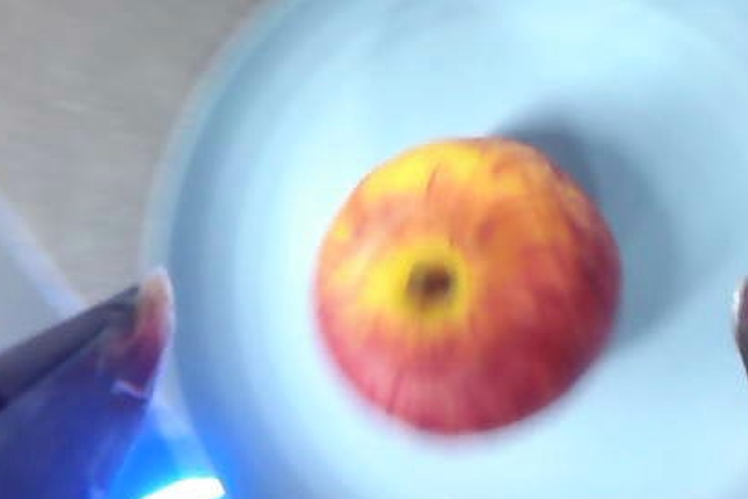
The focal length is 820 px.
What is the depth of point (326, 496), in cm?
23.3
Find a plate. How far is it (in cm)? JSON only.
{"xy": [596, 33], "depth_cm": 22.5}
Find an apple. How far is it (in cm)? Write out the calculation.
Position in the image: (470, 272)
Edge pixels: (358, 391), (570, 178)
Size in pixels = sqrt((570 - 358)**2 + (391 - 178)**2) = 301 px
Real size ~ 6.6 cm
Distance = focal length * real size / size in pixels = 820 * 6.6 / 301 = 18.0 cm
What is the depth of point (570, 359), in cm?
17.1
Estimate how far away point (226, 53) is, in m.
0.256
